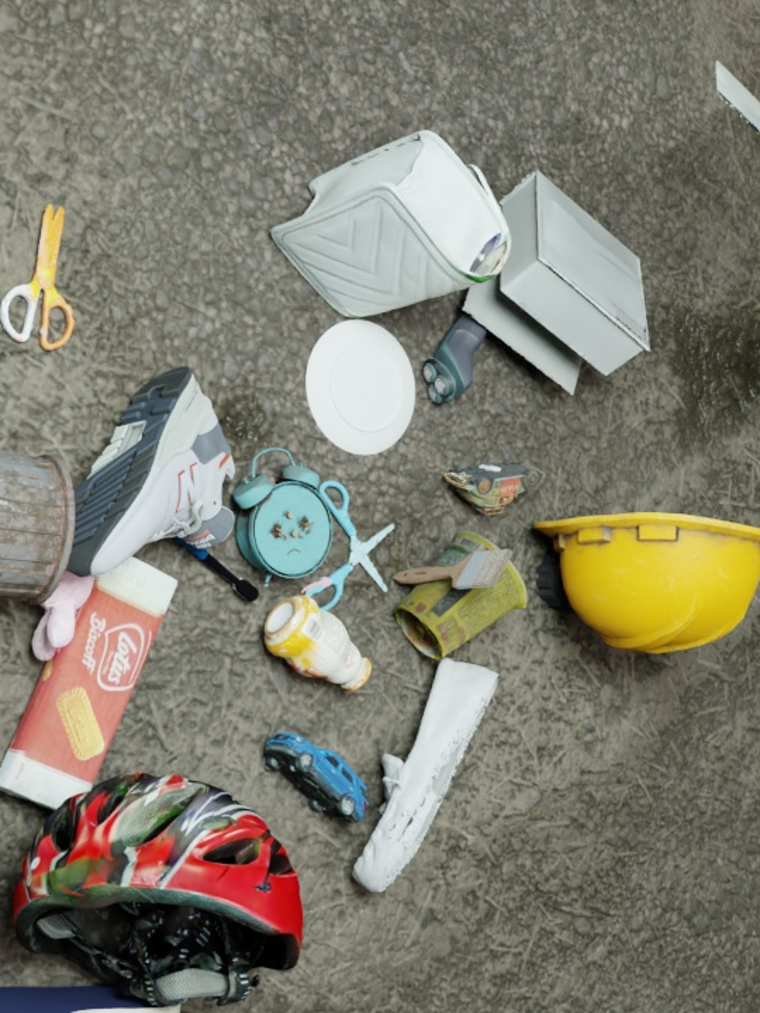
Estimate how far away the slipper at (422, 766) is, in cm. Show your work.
Edge pixels: (468, 662), (362, 887)
Actual size across the view ≈ 24.4 cm
Apparent size = √((468 - 362)² + (887 - 662)²) = 249 px
Focal length ≈ 1290 px
Depth = focal length · actual size / apparent size = 1290 · 24.4 / 249 = 126.4 cm
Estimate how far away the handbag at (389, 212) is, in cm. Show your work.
Edge pixels: (294, 267), (486, 179)
Actual size across the view ≈ 19.5 cm
Apparent size = √((486 - 294)² + (267 - 179)²) = 211 px
Depth = focal length · actual size / apparent size = 1290 · 19.5 / 211 = 119.2 cm
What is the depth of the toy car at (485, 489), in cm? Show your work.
Edge pixels: (443, 478), (540, 476)
Actual size across the view ≈ 10.2 cm
Apparent size = √((540 - 443)² + (478 - 476)²) = 97 px
Depth = focal length · actual size / apparent size = 1290 · 10.2 / 97 = 135.6 cm
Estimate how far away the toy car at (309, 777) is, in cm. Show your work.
Edge pixels: (270, 736), (364, 816)
Actual size across the view ≈ 11.6 cm
Apparent size = √((364 - 270)² + (816 - 736)²) = 123 px
Depth = focal length · actual size / apparent size = 1290 · 11.6 / 123 = 121.7 cm
